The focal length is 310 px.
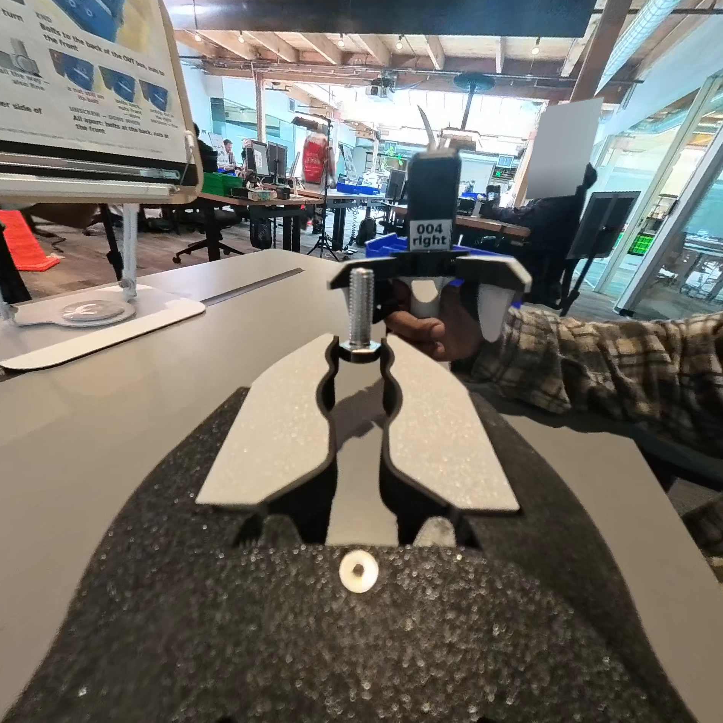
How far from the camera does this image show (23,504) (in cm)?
18.9

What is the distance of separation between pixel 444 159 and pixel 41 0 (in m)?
0.38

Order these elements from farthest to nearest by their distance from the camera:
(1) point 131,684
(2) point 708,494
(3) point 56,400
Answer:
(2) point 708,494 → (3) point 56,400 → (1) point 131,684

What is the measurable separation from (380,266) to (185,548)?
0.704ft

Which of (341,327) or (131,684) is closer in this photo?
(131,684)

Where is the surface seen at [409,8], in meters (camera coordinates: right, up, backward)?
(0.512, 3.775, -3.229)

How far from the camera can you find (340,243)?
14.125 feet

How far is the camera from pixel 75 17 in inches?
11.33

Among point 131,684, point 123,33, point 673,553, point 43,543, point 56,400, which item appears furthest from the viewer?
point 123,33

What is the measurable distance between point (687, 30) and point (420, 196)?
6.93 m

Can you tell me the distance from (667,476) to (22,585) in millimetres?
605

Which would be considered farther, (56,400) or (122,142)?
(122,142)

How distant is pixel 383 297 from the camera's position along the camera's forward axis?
10.41 inches

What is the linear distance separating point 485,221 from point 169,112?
1.59 meters

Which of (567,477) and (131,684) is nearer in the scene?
(131,684)

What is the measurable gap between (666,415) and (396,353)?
38.5cm

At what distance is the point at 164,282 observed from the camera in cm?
54.0

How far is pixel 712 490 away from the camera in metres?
0.36

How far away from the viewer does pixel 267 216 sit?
2.40 m

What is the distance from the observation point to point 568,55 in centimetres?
488.2

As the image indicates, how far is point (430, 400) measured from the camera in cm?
9.1

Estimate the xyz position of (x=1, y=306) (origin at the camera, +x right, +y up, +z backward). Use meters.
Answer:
(-0.389, 0.061, -0.331)

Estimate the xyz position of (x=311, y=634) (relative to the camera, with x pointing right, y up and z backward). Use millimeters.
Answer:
(-7, -38, -43)
